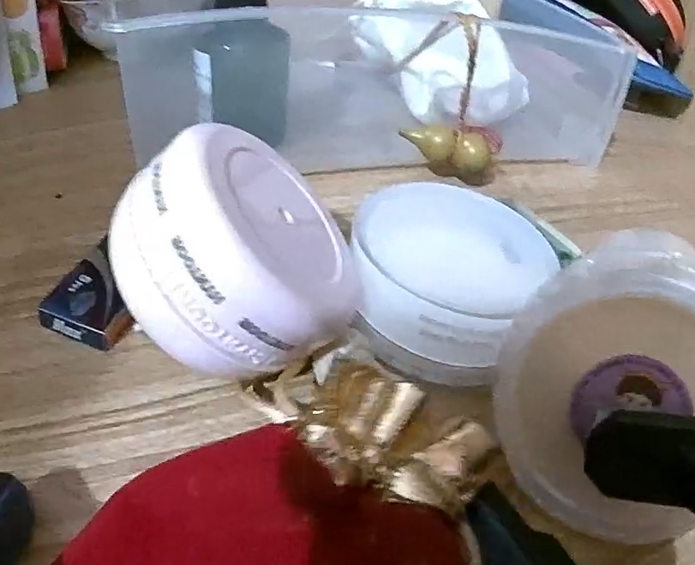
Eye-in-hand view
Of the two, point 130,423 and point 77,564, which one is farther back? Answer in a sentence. Between point 130,423 and point 77,564, the one lying at greater depth is point 130,423.
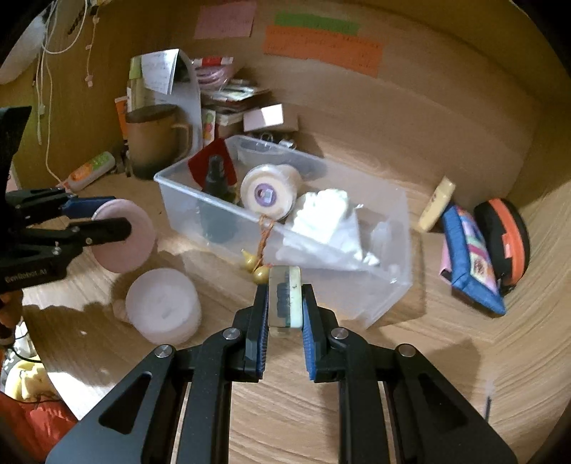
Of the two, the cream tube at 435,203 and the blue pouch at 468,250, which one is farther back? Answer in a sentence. Between the cream tube at 435,203 and the blue pouch at 468,250, the one lying at greater depth is the cream tube.
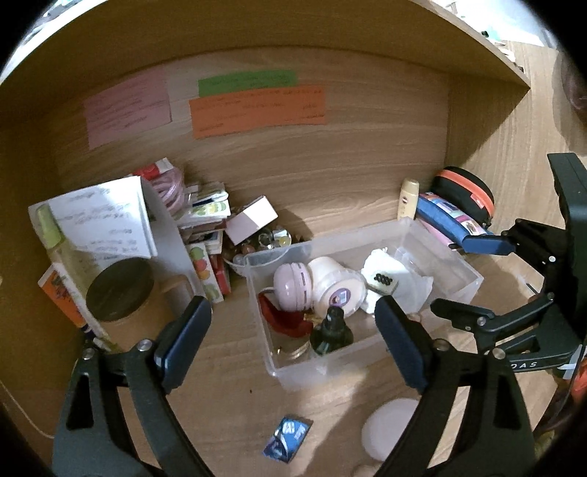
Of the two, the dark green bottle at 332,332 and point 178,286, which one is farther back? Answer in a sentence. Between the dark green bottle at 332,332 and point 178,286, the one lying at greater depth is point 178,286.
